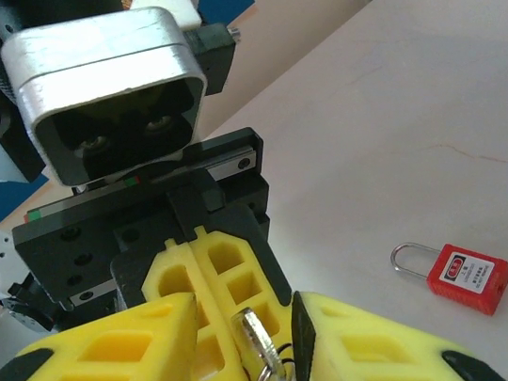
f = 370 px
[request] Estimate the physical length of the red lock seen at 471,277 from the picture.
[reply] About 9.0 cm.
